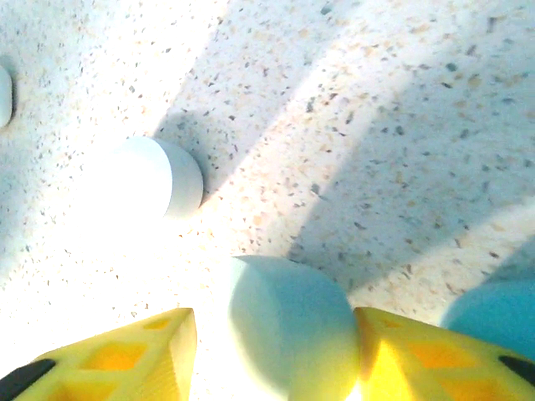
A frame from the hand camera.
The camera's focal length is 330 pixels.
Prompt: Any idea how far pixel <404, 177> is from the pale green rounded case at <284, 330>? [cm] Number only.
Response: 6.4

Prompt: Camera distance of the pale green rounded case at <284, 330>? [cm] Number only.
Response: 8.0

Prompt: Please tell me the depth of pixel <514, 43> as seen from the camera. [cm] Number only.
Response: 9.7

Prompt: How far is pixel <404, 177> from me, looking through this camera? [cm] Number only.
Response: 10.9

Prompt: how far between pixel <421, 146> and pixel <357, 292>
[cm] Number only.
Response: 5.4

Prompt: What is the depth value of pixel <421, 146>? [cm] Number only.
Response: 10.7

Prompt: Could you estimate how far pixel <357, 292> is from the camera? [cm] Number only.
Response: 11.4

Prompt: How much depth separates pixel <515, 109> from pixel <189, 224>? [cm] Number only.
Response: 5.1

